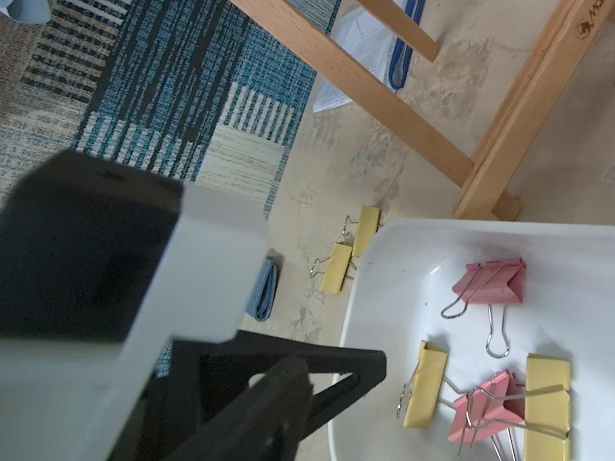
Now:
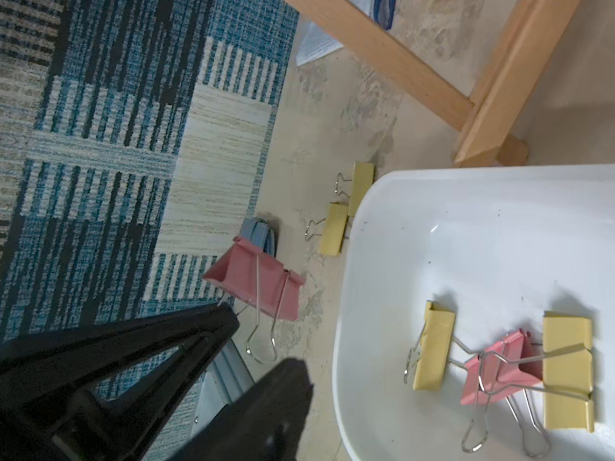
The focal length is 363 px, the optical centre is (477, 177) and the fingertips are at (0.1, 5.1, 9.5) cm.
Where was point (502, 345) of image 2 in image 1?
[489, 385]
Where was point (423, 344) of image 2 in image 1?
[416, 382]
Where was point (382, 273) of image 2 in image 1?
[382, 312]
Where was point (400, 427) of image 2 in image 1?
out of view
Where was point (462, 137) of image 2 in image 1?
[463, 193]
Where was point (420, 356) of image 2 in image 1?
[413, 394]
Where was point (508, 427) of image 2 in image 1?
out of view
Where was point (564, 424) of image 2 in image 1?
out of view
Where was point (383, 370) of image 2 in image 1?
[377, 406]
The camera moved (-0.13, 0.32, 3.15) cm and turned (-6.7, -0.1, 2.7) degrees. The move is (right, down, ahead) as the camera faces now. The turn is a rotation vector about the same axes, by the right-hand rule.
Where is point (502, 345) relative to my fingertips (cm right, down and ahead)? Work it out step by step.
Match in image 1: (489, 385)
Lens distortion: small, but non-square pixels can throw off triangulation
Estimated depth ≈ 22.4 cm
Right of the camera ≈ 1.5 cm
Down from the camera ≈ 9.7 cm
Offset = (right, down, depth) - fingertips = (1.5, 9.7, 22.4) - (0.1, 5.1, 9.5) = (1.4, 4.6, 12.9) cm
Between the fingers? no
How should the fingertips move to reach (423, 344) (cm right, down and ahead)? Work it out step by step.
Match in image 1: (416, 382)
Lens distortion: small, but non-square pixels can throw off triangulation
Estimated depth ≈ 25.1 cm
Right of the camera ≈ -3.7 cm
Down from the camera ≈ 10.8 cm
Offset = (right, down, depth) - fingertips = (-3.7, 10.8, 25.1) - (0.1, 5.1, 9.5) = (-3.8, 5.7, 15.6) cm
Between the fingers? no
